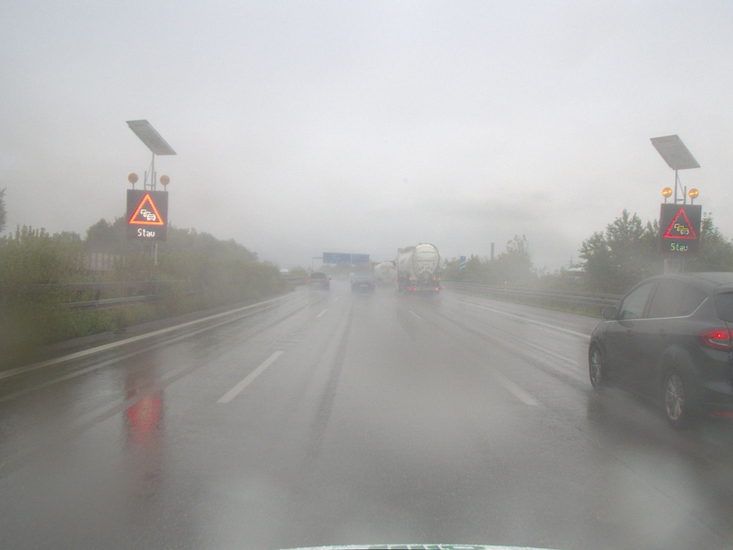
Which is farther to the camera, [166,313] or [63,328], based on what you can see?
[166,313]

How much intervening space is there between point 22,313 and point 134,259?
9464 mm

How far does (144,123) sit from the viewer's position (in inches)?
1049

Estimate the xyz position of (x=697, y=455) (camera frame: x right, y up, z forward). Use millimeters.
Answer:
(2794, -1448, 6166)

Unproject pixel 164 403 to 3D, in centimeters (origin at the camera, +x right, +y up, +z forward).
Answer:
(-729, -440, 2695)

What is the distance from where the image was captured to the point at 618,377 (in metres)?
9.06

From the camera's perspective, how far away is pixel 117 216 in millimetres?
26574

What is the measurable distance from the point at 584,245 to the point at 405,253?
1307cm

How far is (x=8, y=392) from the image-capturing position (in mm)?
12816

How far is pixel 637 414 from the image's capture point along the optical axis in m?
7.85

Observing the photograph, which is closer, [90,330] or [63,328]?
[63,328]

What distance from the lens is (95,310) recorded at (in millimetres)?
17516

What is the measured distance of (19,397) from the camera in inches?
524

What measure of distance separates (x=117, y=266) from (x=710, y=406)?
19.7 m

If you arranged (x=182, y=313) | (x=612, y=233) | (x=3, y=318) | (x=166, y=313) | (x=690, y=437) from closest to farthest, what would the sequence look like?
(x=690, y=437) < (x=3, y=318) < (x=166, y=313) < (x=182, y=313) < (x=612, y=233)

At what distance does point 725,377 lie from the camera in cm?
631

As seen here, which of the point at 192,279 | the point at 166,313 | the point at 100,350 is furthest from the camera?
the point at 192,279

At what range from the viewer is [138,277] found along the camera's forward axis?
2273cm

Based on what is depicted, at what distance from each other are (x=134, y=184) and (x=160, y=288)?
4449 millimetres

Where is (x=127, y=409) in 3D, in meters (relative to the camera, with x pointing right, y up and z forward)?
(-8.49, -4.57, 26.60)

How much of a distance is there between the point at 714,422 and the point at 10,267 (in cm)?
1234

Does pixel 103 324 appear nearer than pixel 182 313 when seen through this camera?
Yes

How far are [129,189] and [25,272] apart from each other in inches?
462
